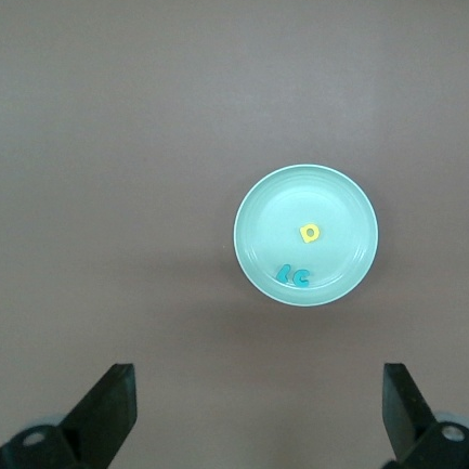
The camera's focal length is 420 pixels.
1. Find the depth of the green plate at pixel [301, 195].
Around 58.7cm.
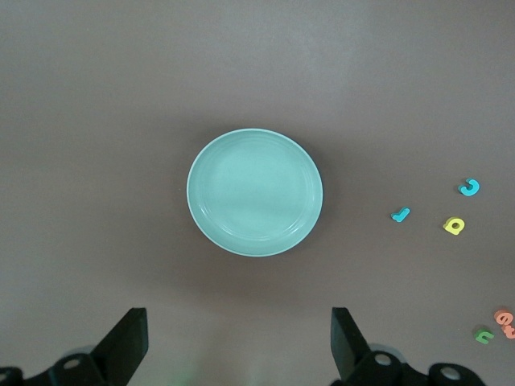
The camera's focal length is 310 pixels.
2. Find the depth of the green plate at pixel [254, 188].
Around 46.7cm.
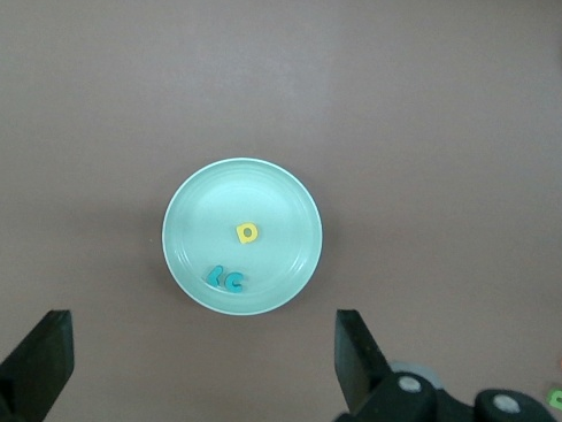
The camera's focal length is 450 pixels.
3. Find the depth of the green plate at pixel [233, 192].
Around 56.6cm.
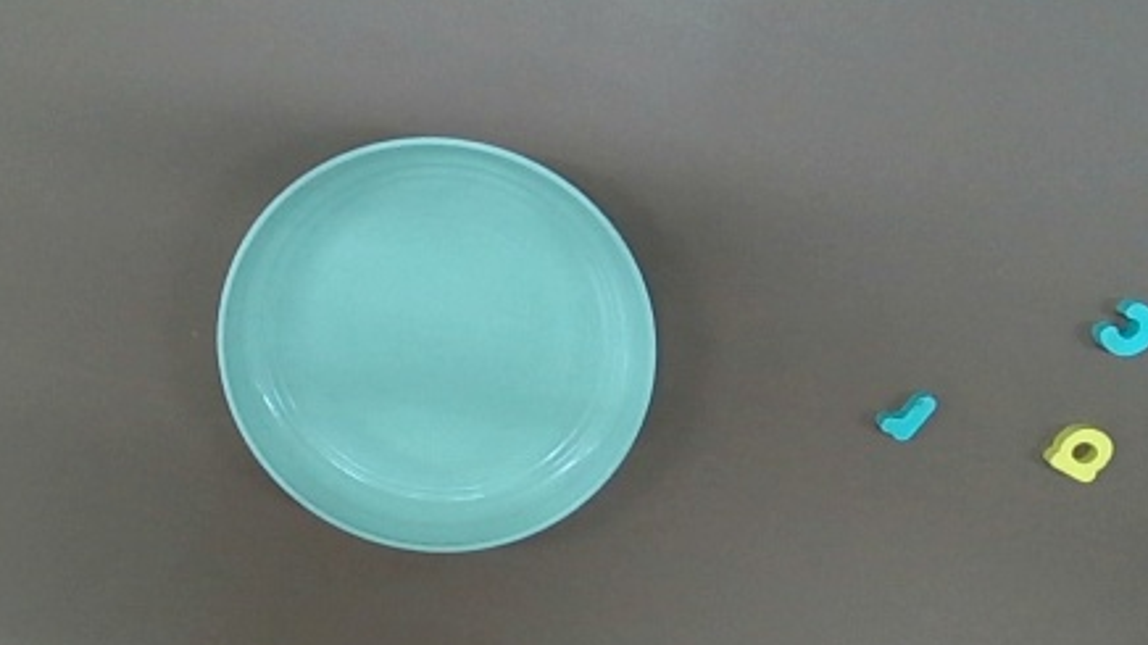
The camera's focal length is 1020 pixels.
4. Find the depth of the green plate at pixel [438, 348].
Around 47.7cm.
